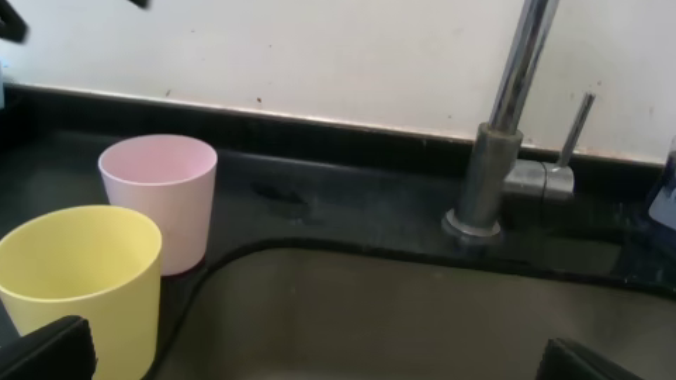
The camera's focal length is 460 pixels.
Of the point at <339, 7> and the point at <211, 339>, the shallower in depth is the point at <211, 339>.
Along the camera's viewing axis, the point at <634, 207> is 0.500 metres out.
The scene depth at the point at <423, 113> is 0.492 metres.
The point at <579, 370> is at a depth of 0.085 metres.
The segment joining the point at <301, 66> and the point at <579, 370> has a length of 0.428 metres.
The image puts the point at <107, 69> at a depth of 0.483 metres.
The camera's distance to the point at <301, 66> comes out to 0.474 metres.
